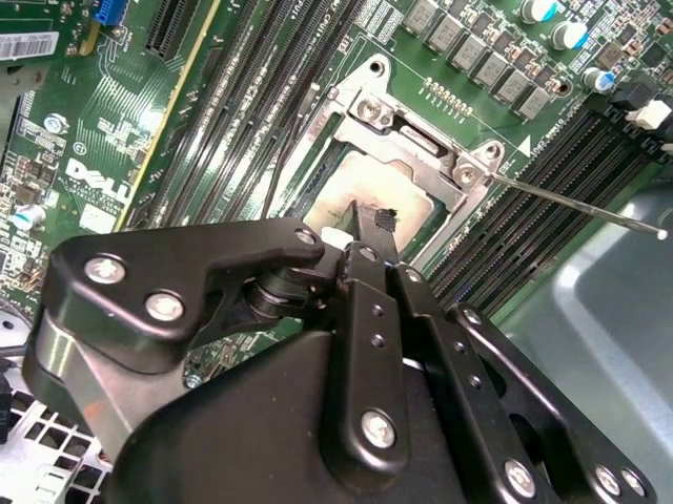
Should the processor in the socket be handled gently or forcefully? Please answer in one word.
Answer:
Gently
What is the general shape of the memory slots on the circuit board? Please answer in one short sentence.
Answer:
The memory slots are long, narrow and straight.
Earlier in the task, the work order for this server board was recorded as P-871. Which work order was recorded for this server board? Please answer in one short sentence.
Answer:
The recorded work order was P-871.
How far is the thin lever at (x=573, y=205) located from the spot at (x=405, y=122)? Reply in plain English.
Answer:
I get 66 millimetres.
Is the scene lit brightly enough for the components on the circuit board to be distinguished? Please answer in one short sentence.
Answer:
Yes, the scene is lit brightly enough to distinguish the components on the board.
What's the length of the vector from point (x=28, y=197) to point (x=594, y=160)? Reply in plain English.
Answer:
About 230 millimetres, straight-line.
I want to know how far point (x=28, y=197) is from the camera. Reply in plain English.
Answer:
About 170 millimetres from the camera.
